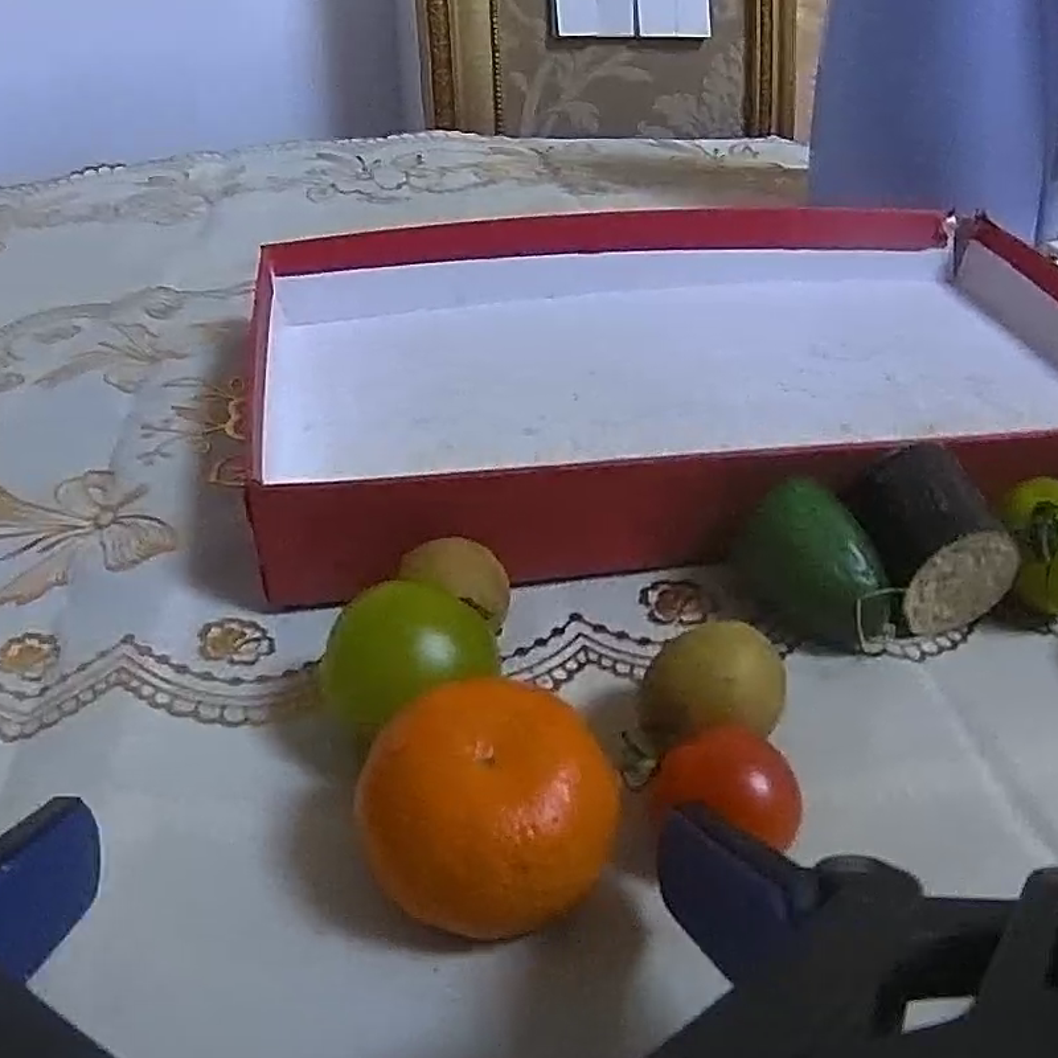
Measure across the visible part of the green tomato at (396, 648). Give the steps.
Physical size: about 3.3 cm
Endpoints: (320, 687), (474, 610)
Apparent size = sqrt((474 - 320)^2 + (687 - 610)^2) = 172 px
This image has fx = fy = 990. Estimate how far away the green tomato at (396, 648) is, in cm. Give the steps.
Distance = focal length * physical size / apparent size = 990 * 3.3 / 172 = 19.0 cm
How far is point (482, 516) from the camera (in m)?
0.223
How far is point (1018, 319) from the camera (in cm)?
34.2
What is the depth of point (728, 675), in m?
0.175
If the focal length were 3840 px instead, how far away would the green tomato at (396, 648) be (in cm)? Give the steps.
Distance = focal length * physical size / apparent size = 3840 * 3.3 / 172 = 73.7 cm
